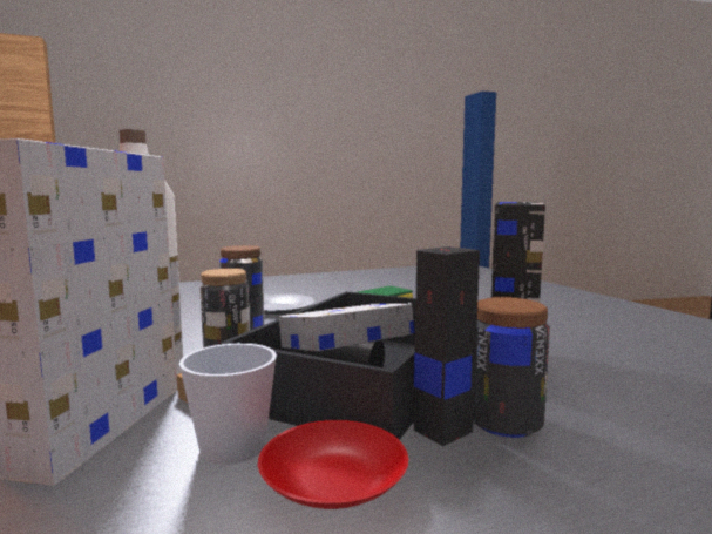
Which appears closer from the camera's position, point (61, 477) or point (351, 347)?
point (61, 477)

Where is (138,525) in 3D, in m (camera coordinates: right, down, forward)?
(-0.156, 0.186, 0.346)

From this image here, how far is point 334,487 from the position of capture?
384 mm

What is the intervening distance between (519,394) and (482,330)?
68 millimetres

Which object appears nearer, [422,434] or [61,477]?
[61,477]

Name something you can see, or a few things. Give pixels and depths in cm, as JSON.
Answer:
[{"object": "cup", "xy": [229, 399], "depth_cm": 40.5}, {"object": "plate", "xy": [285, 303], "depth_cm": 101.3}, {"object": "box", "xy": [345, 326], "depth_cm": 53.0}]

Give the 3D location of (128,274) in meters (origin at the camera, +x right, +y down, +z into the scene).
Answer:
(-0.227, 0.007, 0.481)

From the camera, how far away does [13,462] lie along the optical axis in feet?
1.294

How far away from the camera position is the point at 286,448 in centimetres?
42.3

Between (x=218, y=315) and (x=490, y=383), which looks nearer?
(x=490, y=383)

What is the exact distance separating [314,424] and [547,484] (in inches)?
8.02

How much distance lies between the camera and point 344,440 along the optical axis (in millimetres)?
442

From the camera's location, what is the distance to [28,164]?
1.178ft

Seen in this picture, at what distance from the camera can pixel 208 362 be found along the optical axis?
18.34 inches

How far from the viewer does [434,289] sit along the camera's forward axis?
0.441 m

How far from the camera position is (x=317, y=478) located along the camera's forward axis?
0.396 m

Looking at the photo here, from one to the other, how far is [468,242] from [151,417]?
189.5 centimetres

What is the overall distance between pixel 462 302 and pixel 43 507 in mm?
375
